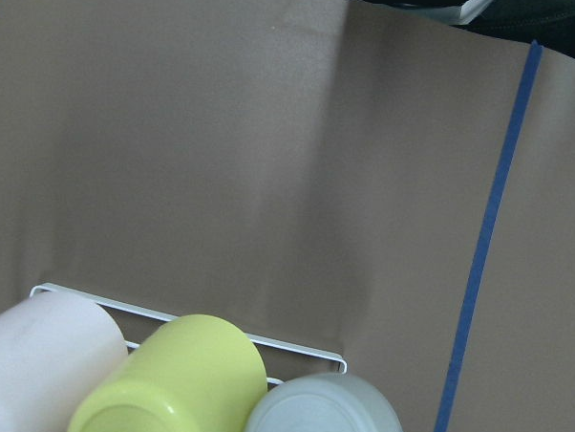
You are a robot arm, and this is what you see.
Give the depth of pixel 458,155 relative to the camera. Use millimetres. Approximately 344 mm.
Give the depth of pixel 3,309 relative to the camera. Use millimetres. Approximately 312 mm.
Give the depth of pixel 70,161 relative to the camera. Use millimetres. Approximately 317 mm.
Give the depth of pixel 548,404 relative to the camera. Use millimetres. Approximately 351 mm.
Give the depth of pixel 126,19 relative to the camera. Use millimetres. Approximately 321 mm.
